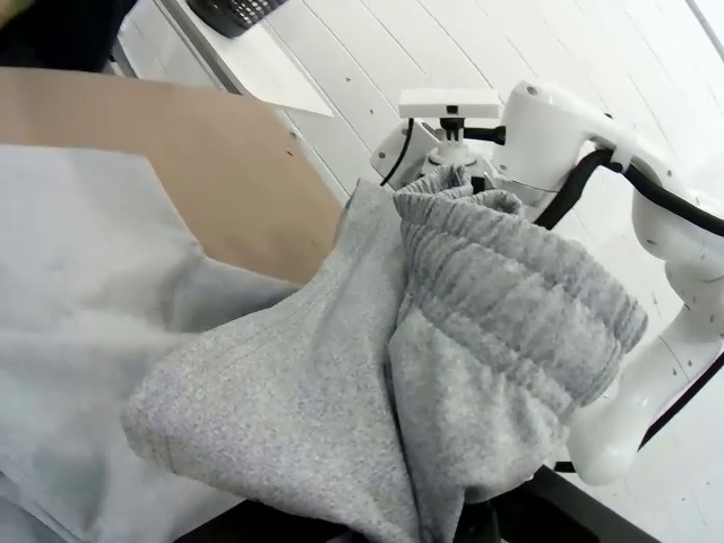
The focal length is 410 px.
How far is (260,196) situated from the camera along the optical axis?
53.0cm

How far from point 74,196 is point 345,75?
4.928 feet

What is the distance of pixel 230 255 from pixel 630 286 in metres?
1.82

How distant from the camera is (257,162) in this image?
0.58 m

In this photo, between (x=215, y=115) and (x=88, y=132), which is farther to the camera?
(x=215, y=115)

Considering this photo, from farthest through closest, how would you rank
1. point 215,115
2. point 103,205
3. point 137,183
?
point 215,115
point 137,183
point 103,205

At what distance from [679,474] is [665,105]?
216.7 cm

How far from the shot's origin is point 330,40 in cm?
150.7

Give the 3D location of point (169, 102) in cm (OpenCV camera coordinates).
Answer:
(-25.0, -22.7, 45.7)

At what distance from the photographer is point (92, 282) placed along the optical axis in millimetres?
248

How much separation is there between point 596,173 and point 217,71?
151.5 cm

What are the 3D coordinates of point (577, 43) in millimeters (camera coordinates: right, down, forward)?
(920, -994, 1368)

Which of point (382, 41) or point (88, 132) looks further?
point (382, 41)

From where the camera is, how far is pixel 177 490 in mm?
216

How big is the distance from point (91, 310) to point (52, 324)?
34mm

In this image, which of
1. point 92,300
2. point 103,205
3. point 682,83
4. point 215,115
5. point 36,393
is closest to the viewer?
point 36,393

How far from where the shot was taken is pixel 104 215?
28.7 centimetres

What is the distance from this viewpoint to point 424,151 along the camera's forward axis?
30.9 cm

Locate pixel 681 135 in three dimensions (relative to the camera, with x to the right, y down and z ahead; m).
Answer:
(1.480, -0.656, 1.390)

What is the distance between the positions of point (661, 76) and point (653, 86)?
0.07 m

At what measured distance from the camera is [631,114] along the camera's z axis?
4.664 ft

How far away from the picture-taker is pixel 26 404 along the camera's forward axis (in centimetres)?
16.4

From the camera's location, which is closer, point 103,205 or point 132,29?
point 103,205
